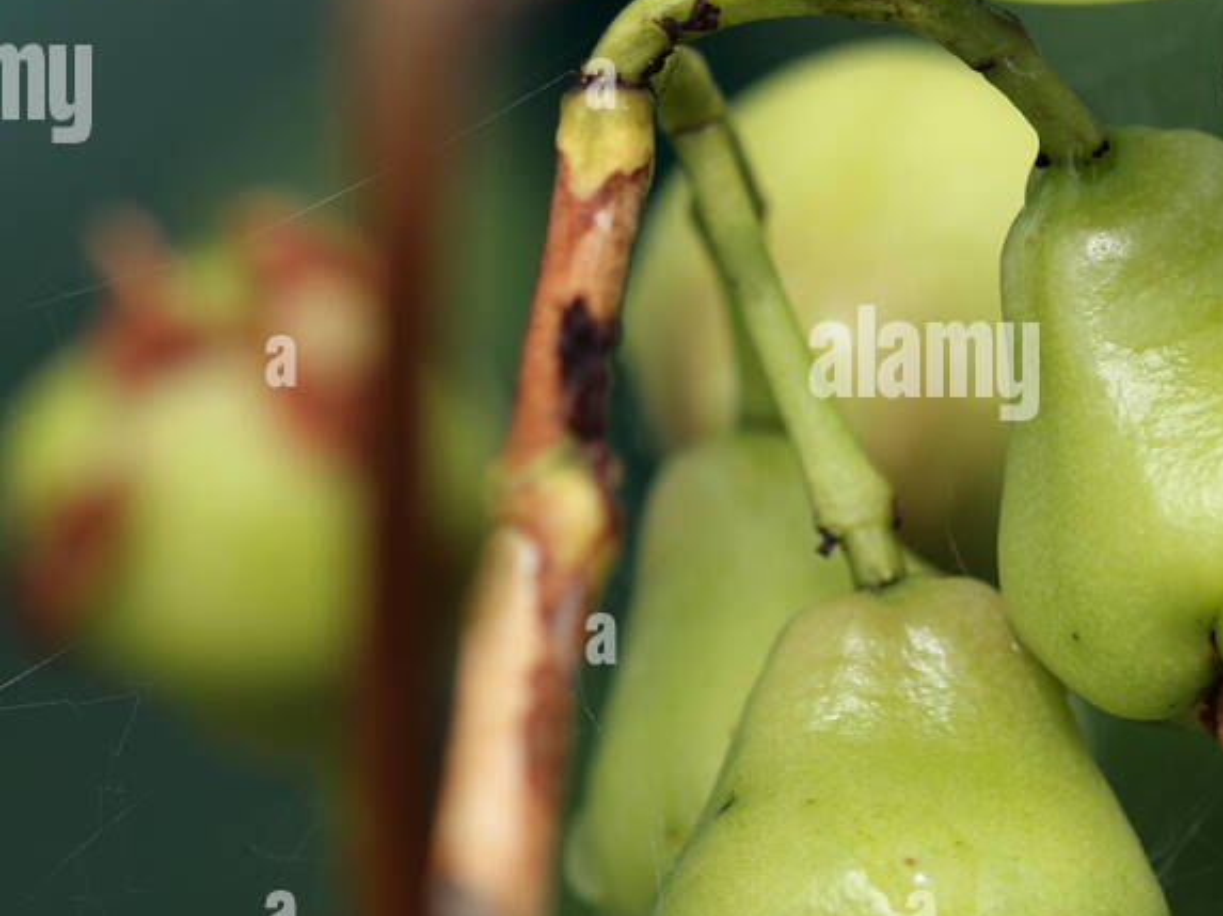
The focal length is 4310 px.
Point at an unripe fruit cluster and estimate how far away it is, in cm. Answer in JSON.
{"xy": [1132, 592], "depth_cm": 27.3}
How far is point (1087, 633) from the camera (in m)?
0.275
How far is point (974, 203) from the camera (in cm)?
32.5
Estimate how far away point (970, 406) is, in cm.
31.3
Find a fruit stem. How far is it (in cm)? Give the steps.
Position in the image: (775, 325)
Endpoints: (669, 65), (882, 586)
Size in pixels = √((882 − 669)² + (586 − 65)²) = 563 px
Physical size ≈ 3.7 cm
Depth = focal length × physical size ÷ size in pixels = 4310 × 3.7 ÷ 563 = 28.3 cm
